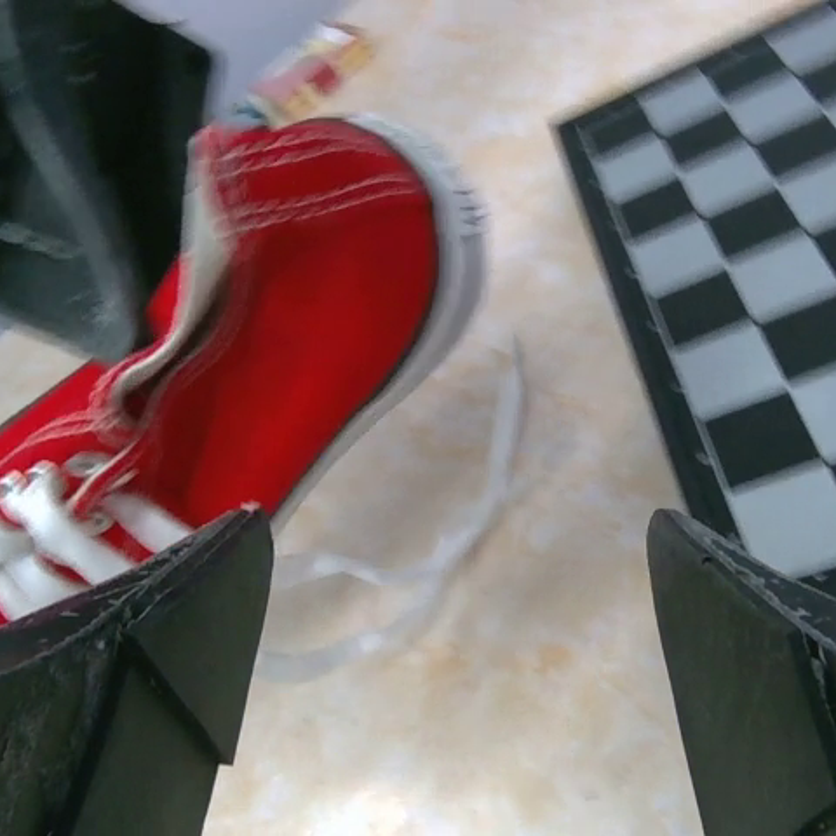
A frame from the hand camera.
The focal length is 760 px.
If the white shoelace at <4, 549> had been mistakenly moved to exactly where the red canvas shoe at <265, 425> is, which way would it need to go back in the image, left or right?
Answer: Left.
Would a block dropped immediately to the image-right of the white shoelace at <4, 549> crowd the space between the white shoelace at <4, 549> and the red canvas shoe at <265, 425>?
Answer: Yes.
